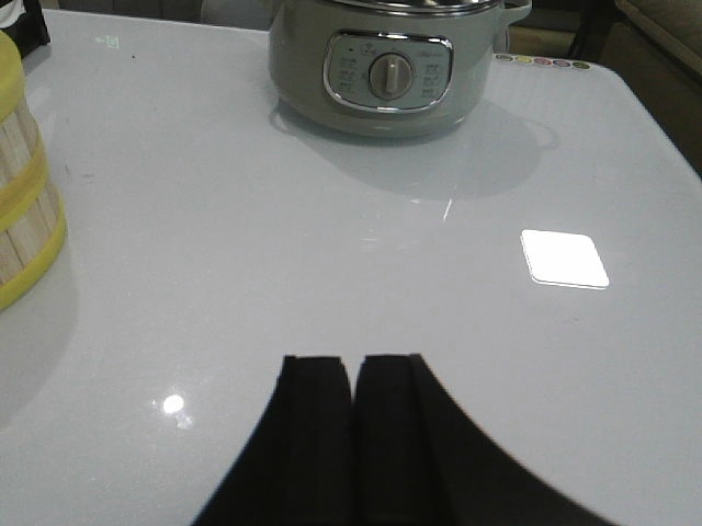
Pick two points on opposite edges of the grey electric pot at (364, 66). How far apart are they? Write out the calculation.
Physical size ≈ 22.7 cm
Edge pixels: (270, 68), (487, 68)
Apparent size = 487 - 270 = 217 px
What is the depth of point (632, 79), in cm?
144.1
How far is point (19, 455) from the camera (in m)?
0.296
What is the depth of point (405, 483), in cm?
8.3
